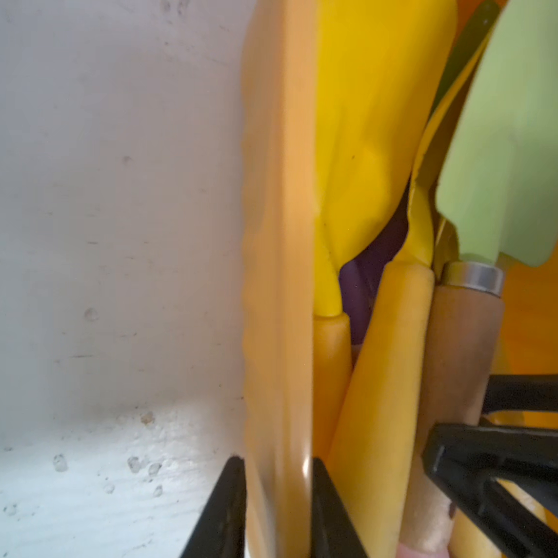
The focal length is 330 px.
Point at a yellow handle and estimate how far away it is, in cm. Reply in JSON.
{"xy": [373, 442], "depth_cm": 10.9}
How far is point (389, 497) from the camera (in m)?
0.107
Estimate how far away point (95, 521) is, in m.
0.110
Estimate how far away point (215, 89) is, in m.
0.110
